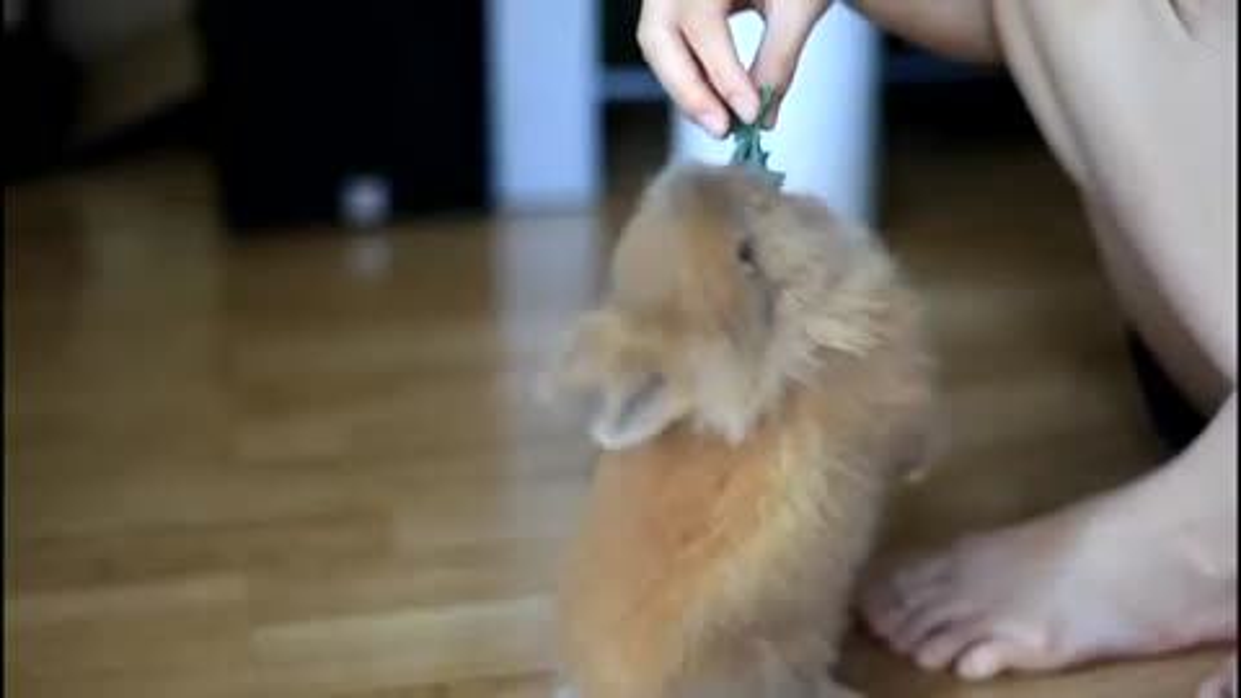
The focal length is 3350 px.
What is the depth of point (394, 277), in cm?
223.8
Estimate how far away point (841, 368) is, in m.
1.537
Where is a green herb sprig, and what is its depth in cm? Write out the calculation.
Position in the image: (756, 143)
Edges: (756, 174), (763, 89)
Size in the image = sqrt((763 - 756)^2 + (174 - 89)^2) = 85 px
True size ≈ 4.0 cm
Depth = focal length * true size / size in the image = 3350 * 4.0 / 85 = 157.6 cm
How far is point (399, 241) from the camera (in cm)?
230.6
